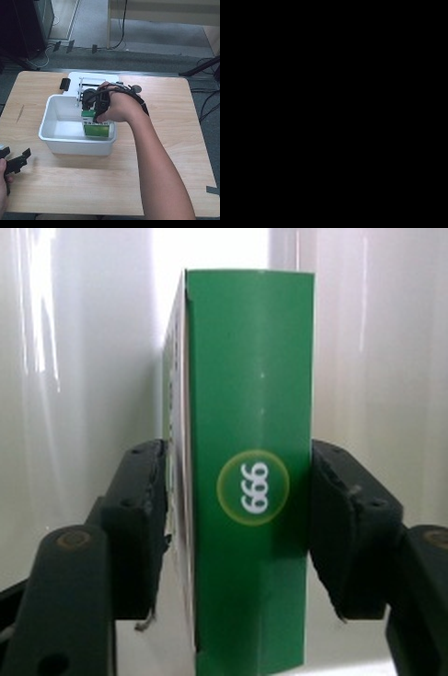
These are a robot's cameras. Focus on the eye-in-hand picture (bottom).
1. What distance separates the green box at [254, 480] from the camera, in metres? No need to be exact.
It's 0.08 m away.
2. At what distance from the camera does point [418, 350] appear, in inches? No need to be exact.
The camera is 9 in from point [418, 350].
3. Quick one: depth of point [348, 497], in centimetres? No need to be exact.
Maybe 8 cm.
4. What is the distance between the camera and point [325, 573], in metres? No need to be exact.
About 0.08 m from the camera.
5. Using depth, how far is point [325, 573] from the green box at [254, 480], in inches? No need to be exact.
Best guess: 1 in.
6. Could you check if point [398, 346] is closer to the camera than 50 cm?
Yes
